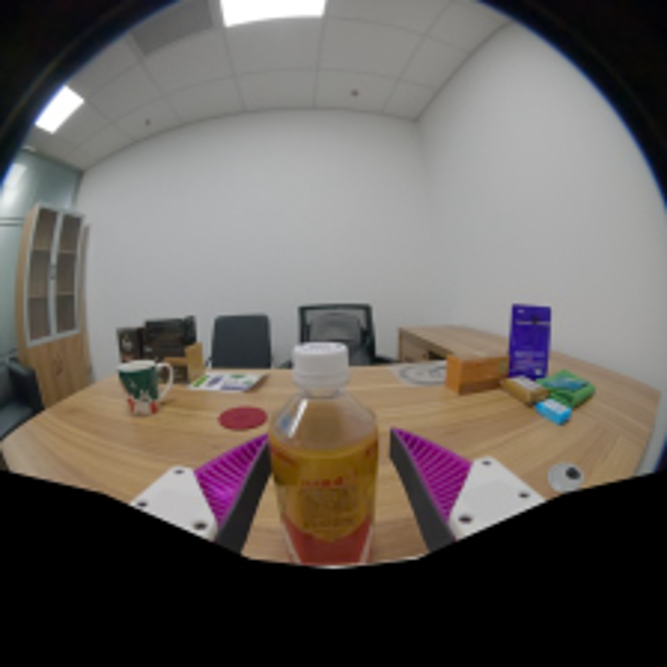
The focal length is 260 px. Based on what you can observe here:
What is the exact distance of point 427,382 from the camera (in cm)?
59.3

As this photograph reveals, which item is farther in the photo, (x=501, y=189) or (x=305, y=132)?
(x=305, y=132)

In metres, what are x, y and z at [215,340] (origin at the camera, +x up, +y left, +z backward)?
(-0.055, 0.737, -1.491)

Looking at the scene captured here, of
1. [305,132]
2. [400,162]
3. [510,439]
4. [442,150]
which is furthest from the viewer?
[400,162]

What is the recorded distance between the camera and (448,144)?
1.344 m

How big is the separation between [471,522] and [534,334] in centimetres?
63.6

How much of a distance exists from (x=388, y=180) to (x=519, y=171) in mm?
1106

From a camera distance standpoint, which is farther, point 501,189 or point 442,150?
point 442,150

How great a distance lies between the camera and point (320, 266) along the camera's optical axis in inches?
68.80

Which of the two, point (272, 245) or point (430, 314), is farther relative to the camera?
point (430, 314)

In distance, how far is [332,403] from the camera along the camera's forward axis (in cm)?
12.0

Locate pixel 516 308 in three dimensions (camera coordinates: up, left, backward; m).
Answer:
(0.059, -0.446, -0.523)

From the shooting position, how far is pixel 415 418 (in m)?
0.419

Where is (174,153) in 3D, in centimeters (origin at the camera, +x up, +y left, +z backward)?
(150.5, 135.6, -144.2)

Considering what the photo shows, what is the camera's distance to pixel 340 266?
1766mm

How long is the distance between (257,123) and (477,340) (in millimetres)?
2216

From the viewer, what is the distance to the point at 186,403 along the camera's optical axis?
17.95 inches

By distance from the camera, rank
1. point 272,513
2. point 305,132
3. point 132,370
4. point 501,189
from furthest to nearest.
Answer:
point 305,132, point 501,189, point 132,370, point 272,513

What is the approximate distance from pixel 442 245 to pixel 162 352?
180.9 centimetres

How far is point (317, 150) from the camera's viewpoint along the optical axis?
1.622 meters

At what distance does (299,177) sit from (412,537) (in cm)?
199.4

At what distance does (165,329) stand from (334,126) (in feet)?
6.603

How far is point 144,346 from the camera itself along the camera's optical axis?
538mm
